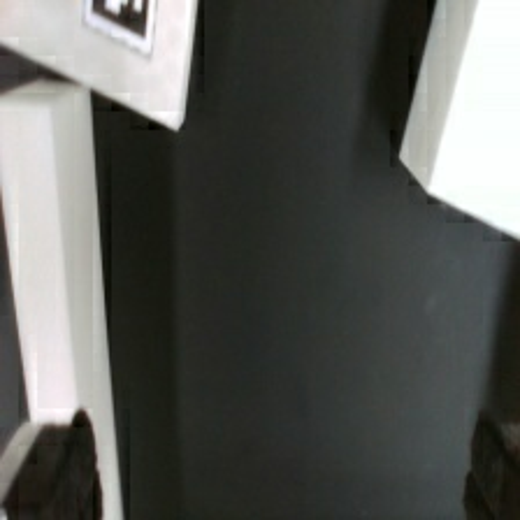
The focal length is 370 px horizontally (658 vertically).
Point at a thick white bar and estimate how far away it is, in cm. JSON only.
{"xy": [47, 175], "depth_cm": 12.6}
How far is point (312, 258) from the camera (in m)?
0.167
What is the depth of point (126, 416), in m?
0.185
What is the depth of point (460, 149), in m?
0.126
